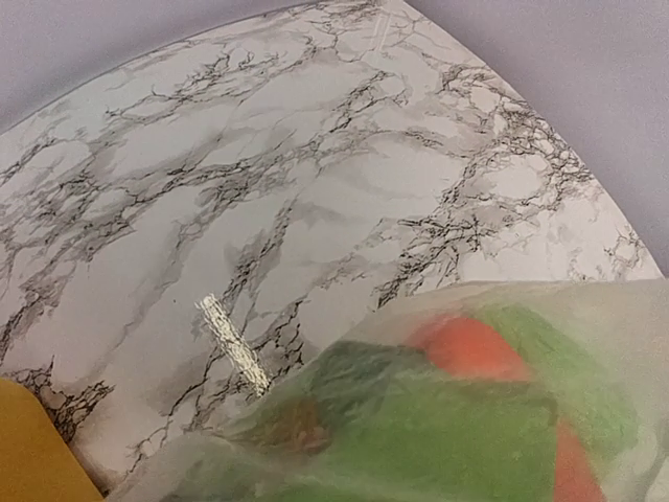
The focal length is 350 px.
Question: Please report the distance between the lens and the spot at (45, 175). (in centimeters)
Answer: 24.6 centimeters.

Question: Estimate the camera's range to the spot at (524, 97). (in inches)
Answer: 16.9 inches.

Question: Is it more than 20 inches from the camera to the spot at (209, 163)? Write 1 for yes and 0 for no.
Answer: 0

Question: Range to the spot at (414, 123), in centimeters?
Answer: 33.9 centimeters.

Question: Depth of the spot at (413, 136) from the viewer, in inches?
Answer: 13.0 inches.

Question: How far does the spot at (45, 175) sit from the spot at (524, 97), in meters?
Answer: 0.594 meters.

